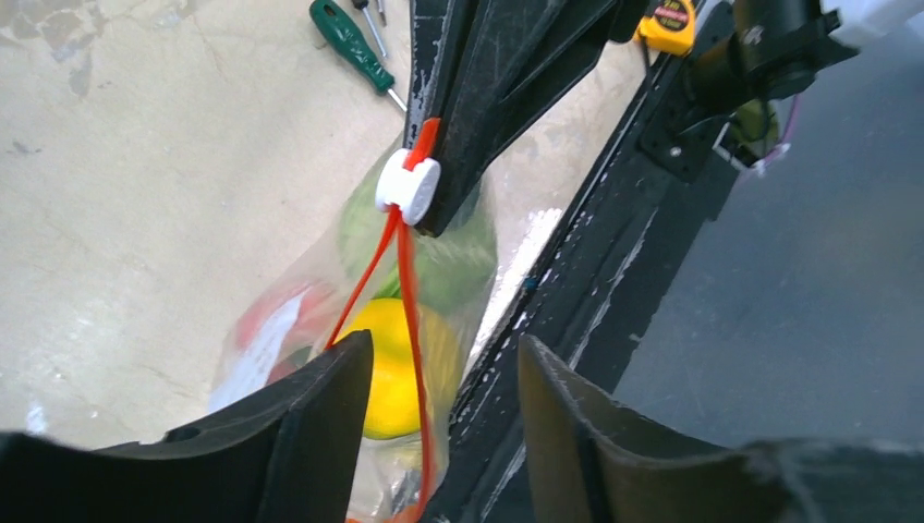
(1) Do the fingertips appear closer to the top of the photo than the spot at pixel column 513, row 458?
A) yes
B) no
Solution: A
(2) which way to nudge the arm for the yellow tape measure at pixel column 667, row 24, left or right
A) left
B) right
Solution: B
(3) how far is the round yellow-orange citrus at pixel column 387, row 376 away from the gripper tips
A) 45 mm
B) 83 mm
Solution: B
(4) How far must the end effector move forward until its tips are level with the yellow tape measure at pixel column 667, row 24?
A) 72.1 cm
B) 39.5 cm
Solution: B
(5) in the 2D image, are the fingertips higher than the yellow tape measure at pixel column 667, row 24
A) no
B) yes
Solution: A
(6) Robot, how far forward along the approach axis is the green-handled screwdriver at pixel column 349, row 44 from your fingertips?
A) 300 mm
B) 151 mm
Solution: A
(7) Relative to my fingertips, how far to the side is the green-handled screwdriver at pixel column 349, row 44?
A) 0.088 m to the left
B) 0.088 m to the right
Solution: A
